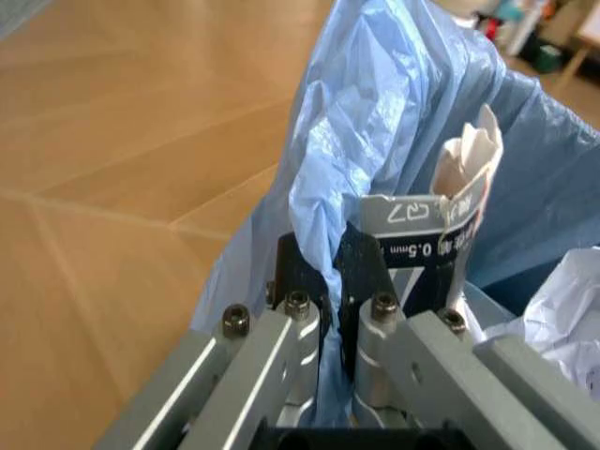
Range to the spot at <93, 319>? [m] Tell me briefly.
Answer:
0.379 metres from the camera.
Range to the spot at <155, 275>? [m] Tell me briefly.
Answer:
0.432 metres from the camera.
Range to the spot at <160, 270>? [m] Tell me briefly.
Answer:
0.437 metres from the camera.
